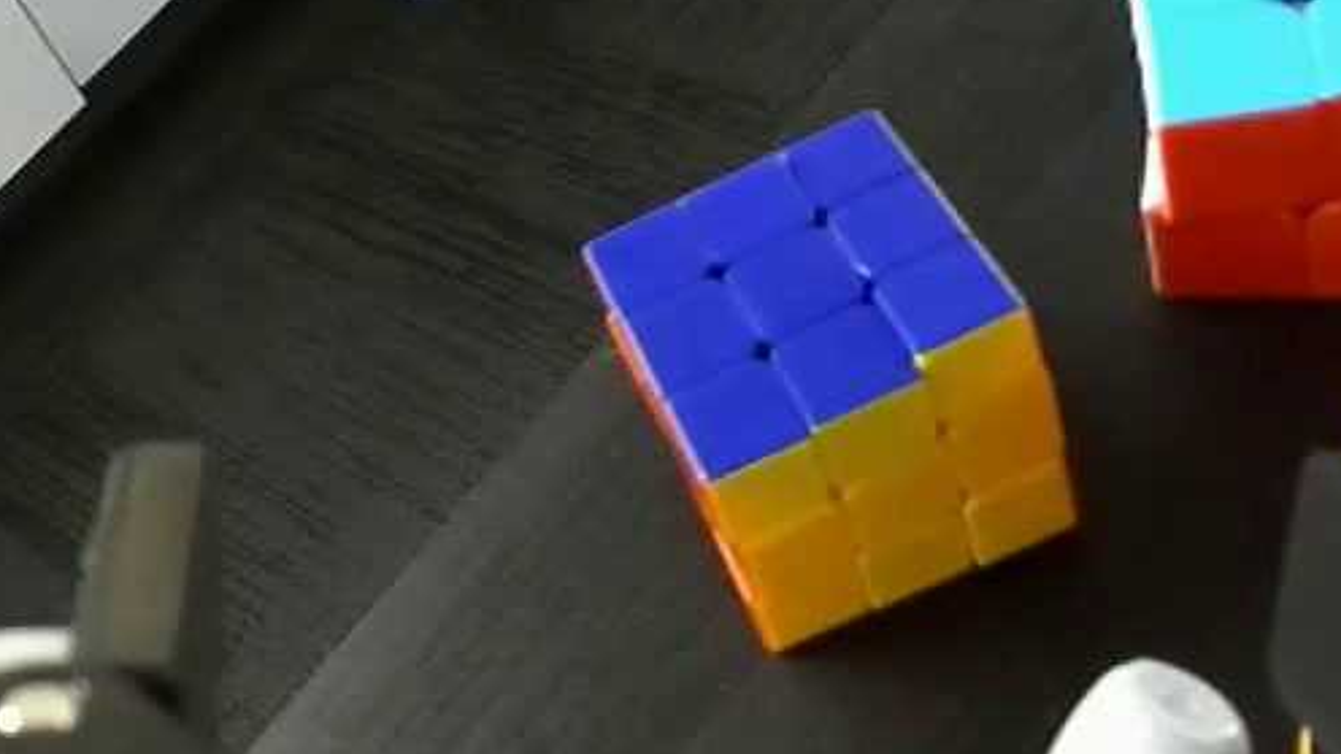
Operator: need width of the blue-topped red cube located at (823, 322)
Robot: 6.0 cm.
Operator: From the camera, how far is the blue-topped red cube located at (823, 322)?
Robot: 32.8 cm.
